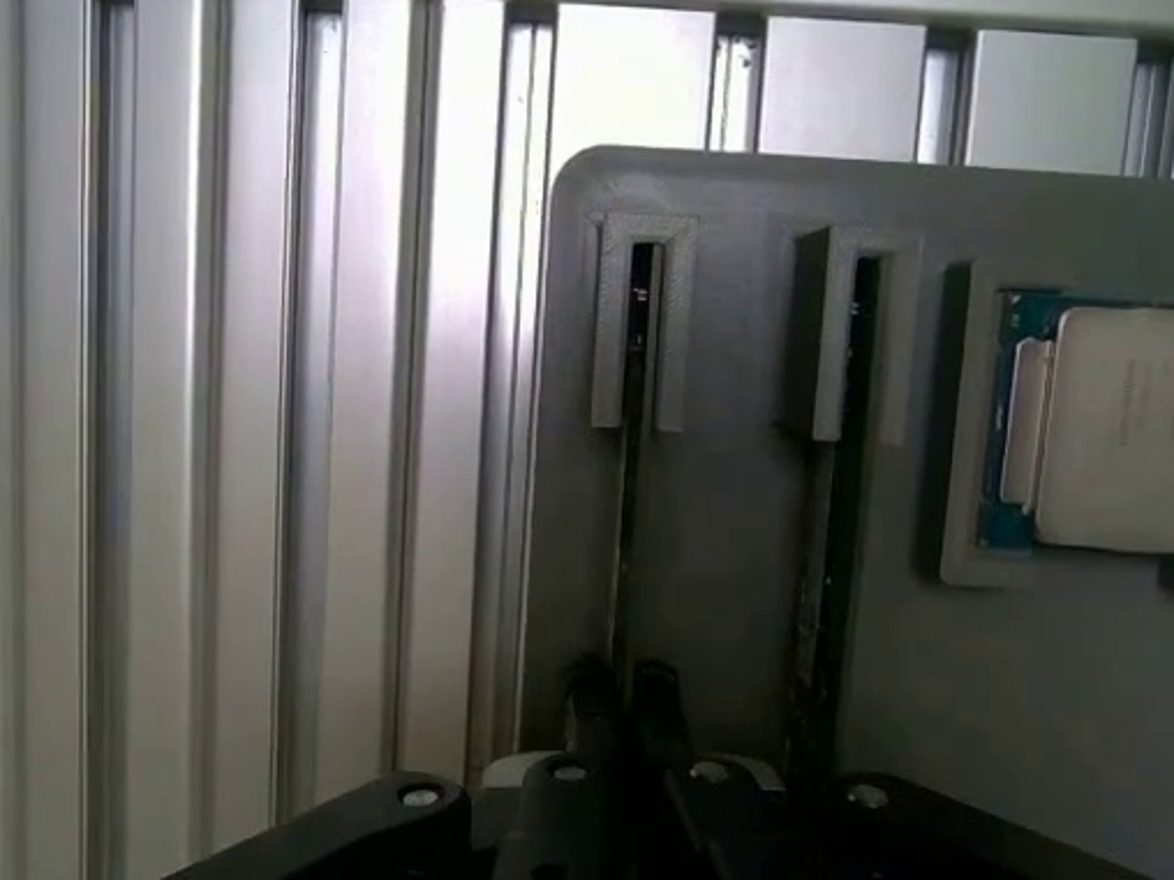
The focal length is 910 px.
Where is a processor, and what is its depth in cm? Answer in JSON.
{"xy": [1147, 430], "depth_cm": 15.5}
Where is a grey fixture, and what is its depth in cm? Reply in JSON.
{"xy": [731, 257], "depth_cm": 16.7}
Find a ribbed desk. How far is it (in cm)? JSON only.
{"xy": [153, 465], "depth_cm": 18.6}
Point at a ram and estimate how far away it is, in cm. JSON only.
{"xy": [629, 523], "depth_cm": 17.2}
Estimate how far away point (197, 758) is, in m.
0.192
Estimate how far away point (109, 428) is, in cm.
18.7
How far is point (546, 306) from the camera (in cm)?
17.0
